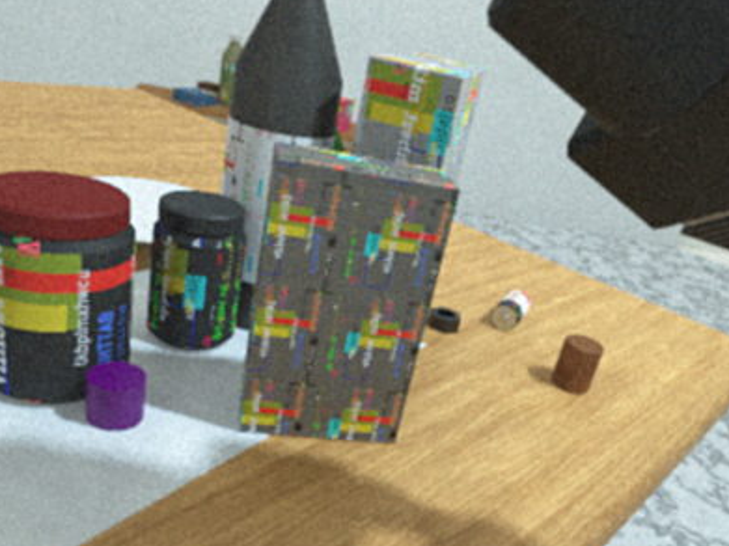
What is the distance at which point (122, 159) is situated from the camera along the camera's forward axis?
90.4 centimetres

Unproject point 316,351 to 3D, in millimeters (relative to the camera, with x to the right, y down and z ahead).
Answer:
(-28, 45, 388)

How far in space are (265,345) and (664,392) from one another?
1.201 ft

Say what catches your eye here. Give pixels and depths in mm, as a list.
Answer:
- battery (509, 310): 614 mm
- cylinder (577, 364): 524 mm
- jar (49, 282): 360 mm

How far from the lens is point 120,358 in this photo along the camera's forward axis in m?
0.410

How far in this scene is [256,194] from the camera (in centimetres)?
48.8

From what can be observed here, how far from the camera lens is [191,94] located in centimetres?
174.9

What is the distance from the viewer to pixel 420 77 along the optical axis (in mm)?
448

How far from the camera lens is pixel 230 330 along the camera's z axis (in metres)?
0.491

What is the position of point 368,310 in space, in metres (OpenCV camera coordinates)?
(0.002, 0.021, 0.383)

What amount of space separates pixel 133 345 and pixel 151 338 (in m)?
0.017

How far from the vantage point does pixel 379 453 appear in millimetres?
410

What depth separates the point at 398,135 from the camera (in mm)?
462
